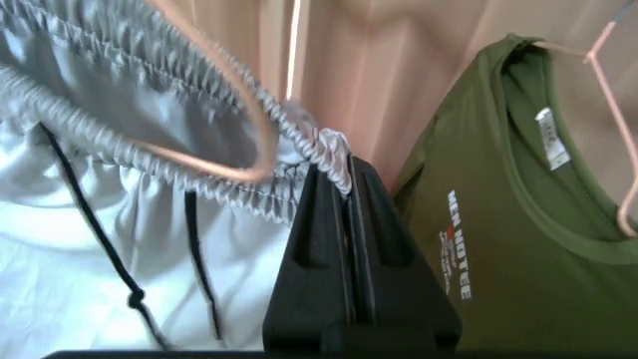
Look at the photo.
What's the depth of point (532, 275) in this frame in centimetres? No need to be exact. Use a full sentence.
The camera sees point (532, 275) at a depth of 28 centimetres.
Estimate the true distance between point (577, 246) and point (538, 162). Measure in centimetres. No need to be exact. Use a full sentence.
The vector from point (577, 246) to point (538, 162) has a length of 8 centimetres.
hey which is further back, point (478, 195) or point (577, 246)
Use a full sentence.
Given point (478, 195) and point (577, 246), the farther one from the lens is point (478, 195).
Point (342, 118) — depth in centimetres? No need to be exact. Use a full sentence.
Looking through the camera, point (342, 118) is about 61 centimetres away.
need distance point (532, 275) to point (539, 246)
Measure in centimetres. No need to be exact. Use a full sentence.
Going straight from point (532, 275) to point (539, 246) covers 3 centimetres.
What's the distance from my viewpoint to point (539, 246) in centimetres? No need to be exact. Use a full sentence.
As far as I can tell, point (539, 246) is 28 centimetres from the camera.
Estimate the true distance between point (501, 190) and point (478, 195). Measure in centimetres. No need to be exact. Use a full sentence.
The straight-line distance between point (501, 190) and point (478, 195) is 4 centimetres.
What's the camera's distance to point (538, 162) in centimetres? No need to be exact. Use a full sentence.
From the lens, point (538, 162) is about 29 centimetres away.
